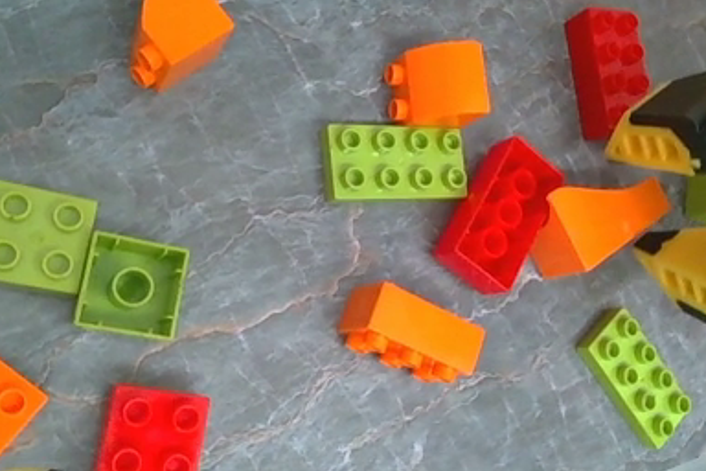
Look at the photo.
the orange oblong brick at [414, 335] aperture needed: 29 mm.
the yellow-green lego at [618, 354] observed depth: 338 mm.
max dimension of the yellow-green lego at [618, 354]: 65 mm.
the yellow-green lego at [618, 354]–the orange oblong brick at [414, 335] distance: 119 mm.
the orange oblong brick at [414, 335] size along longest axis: 56 mm.
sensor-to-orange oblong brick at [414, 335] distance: 273 mm.
